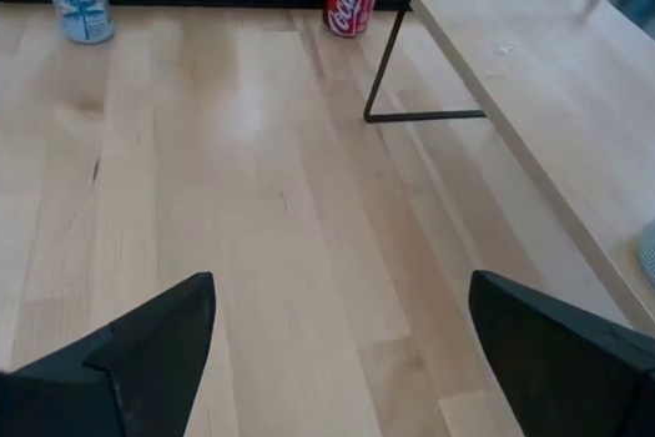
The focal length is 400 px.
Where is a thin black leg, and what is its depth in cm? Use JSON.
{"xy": [441, 114], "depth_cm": 47.7}
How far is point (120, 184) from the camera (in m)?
0.36
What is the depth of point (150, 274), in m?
0.31
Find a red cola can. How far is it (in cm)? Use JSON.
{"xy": [348, 20], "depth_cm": 51.3}
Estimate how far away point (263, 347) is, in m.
0.29
